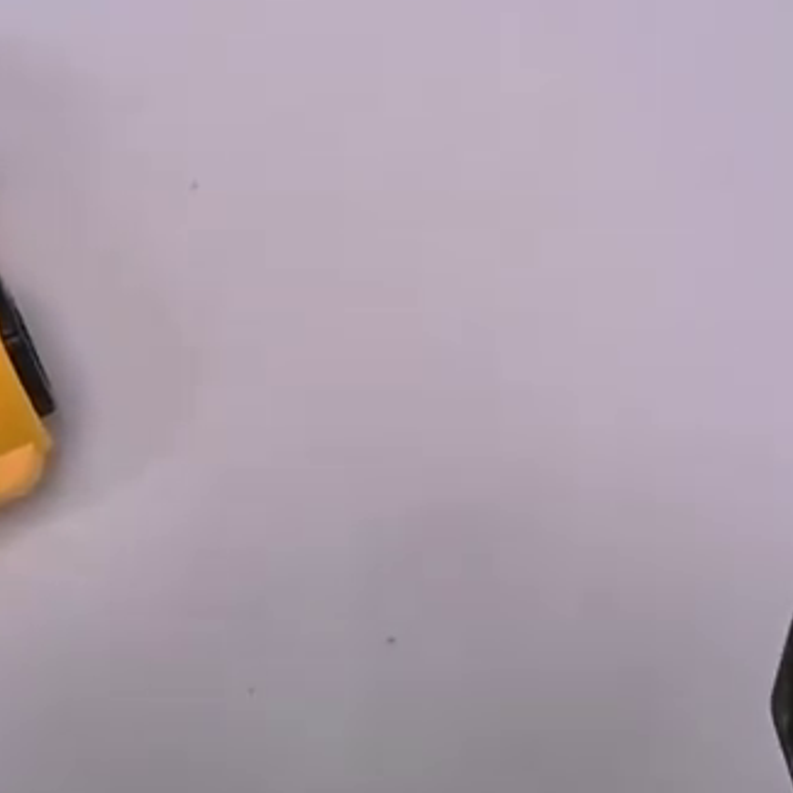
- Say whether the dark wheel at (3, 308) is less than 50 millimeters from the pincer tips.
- no
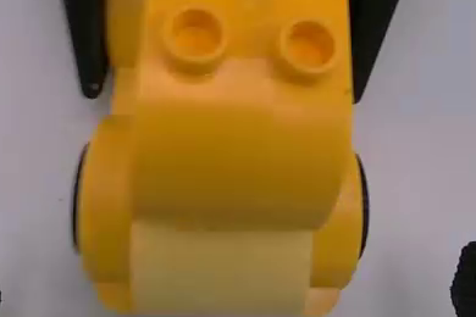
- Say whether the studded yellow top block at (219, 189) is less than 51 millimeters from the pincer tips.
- yes
